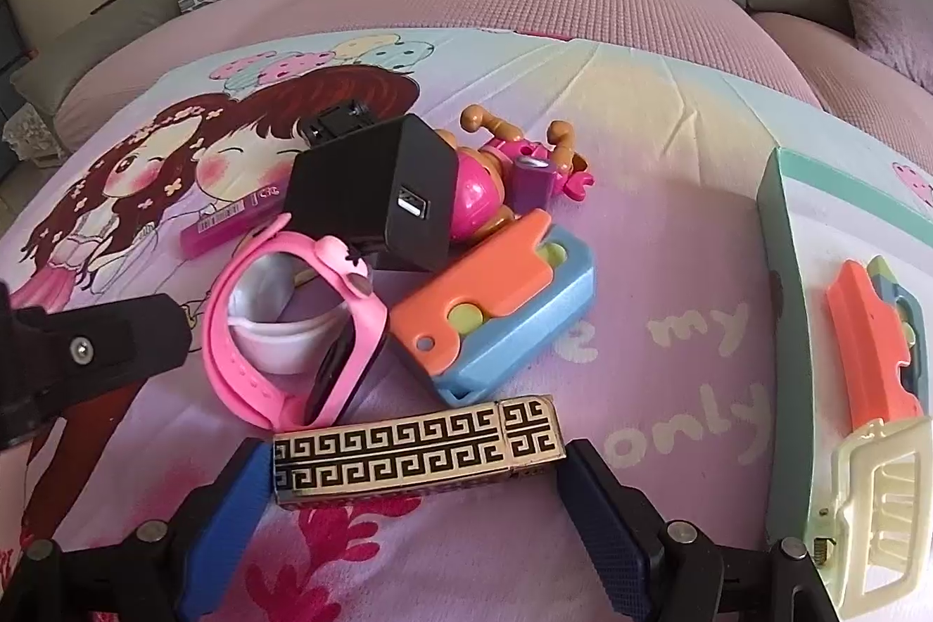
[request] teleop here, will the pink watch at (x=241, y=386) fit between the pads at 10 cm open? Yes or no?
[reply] yes
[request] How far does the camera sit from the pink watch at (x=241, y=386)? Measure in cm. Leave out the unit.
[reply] 12.3
